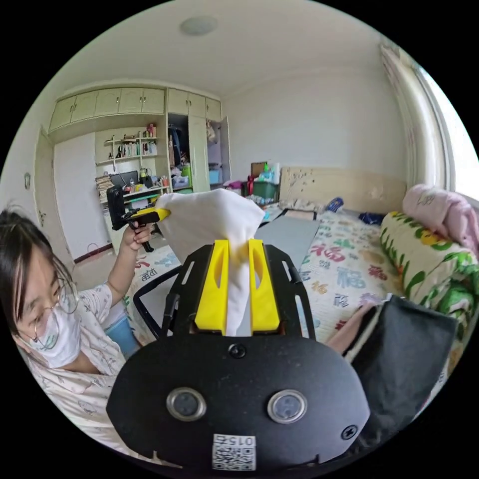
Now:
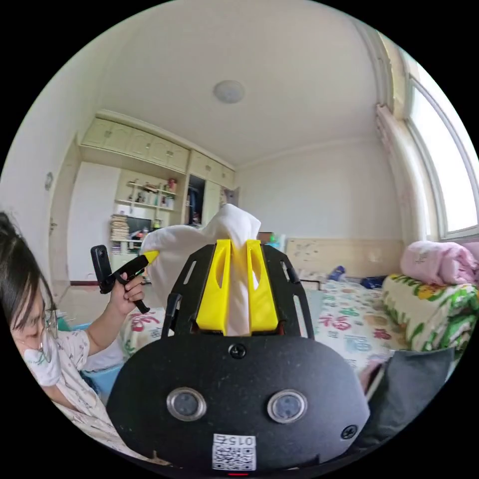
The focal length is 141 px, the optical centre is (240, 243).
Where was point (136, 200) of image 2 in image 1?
[117, 156]
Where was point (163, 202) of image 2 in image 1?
[145, 149]
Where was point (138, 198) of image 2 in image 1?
[119, 153]
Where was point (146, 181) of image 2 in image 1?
[123, 134]
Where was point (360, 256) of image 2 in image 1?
[361, 190]
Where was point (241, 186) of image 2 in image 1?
[228, 116]
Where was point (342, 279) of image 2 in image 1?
[340, 211]
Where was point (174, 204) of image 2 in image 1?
[157, 148]
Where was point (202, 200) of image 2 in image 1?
[188, 138]
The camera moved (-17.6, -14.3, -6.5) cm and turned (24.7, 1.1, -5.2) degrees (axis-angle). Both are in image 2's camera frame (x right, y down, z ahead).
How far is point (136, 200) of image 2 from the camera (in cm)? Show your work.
In image 1: (117, 156)
Lens distortion: too large to triangulate
Estimated depth ≈ 286.4 cm
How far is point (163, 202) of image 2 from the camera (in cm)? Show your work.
In image 1: (145, 149)
Lens distortion: too large to triangulate
Estimated depth ≈ 335.4 cm
